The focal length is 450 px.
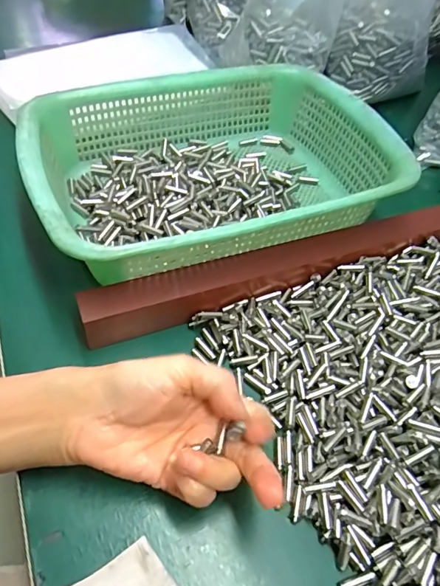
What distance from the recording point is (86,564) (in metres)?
0.239

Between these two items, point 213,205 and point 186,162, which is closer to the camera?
point 213,205

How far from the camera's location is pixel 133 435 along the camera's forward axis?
247 millimetres

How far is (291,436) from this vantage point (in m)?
0.292

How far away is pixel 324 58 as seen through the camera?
1.728 feet

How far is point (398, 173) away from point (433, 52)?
45.2 centimetres

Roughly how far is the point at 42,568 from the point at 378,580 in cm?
18.2

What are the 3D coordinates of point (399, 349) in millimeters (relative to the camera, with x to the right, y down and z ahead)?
(130, 41, 323)

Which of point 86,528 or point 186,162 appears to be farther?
point 186,162

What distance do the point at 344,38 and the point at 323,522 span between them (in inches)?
20.43

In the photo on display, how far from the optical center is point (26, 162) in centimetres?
32.9

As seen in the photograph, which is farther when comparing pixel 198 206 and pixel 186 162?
pixel 186 162

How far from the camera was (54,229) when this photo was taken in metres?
0.282

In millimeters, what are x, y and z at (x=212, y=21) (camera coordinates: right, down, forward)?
(-9, -363, 597)

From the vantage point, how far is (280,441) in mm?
289

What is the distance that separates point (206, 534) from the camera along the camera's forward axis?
0.256 meters

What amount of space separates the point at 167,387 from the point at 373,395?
14.3cm

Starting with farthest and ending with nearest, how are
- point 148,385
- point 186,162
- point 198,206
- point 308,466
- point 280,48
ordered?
point 280,48 → point 186,162 → point 198,206 → point 308,466 → point 148,385

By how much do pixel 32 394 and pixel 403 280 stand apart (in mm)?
292

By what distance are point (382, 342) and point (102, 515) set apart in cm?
22.3

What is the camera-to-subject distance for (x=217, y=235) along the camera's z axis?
0.294m

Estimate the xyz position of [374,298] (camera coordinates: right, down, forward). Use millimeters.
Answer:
(121, 4, 350)

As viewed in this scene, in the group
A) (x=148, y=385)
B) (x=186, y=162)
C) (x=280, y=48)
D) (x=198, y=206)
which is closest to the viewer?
(x=148, y=385)
